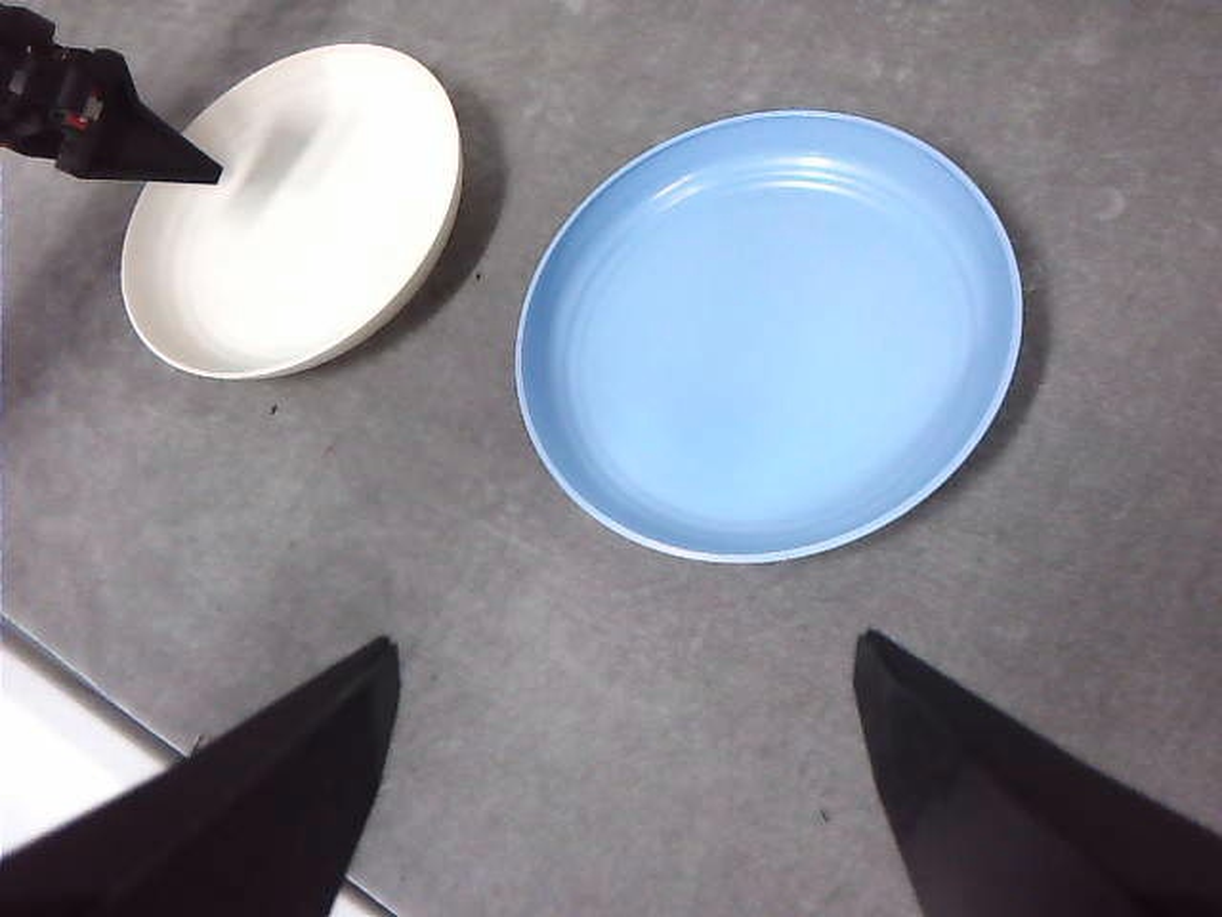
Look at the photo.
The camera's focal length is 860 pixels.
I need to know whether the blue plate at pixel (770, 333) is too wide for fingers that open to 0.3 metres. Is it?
No.
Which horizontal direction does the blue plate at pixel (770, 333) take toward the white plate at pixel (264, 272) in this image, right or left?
left
